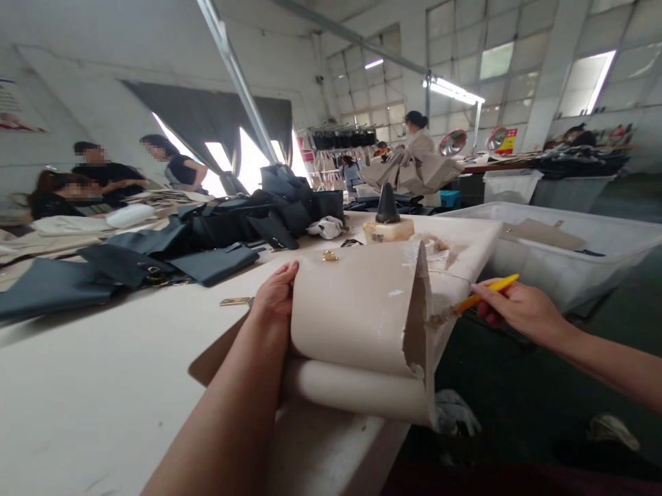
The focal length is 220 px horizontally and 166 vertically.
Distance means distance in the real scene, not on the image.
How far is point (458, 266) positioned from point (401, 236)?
0.180m

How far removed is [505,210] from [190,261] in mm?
1542

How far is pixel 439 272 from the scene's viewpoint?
47.9cm

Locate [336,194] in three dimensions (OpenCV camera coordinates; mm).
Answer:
(31, -309, 963)

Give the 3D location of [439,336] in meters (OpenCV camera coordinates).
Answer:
(0.169, 0.186, 0.318)

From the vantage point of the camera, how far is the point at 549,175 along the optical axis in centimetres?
213.7

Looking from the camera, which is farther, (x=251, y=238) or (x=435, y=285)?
(x=251, y=238)

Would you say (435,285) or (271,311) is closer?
(271,311)

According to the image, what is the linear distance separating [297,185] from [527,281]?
99.9 centimetres

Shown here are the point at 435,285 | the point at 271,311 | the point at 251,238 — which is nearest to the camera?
the point at 271,311

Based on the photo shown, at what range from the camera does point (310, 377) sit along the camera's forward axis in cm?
24.9

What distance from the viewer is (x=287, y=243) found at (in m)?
0.781

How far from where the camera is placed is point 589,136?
4948 millimetres

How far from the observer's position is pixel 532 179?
2.009m

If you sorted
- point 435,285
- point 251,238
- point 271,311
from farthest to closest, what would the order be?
point 251,238
point 435,285
point 271,311

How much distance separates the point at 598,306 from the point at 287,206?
5.154 feet

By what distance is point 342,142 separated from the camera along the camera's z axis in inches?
248.77

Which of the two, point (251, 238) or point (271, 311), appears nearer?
point (271, 311)

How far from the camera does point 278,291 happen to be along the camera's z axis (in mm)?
317

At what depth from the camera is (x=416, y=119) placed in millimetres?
2047

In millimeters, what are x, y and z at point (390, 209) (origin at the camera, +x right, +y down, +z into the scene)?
(162, -138, 573)

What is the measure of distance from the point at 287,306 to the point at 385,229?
37.5cm

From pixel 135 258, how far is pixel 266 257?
1.075ft
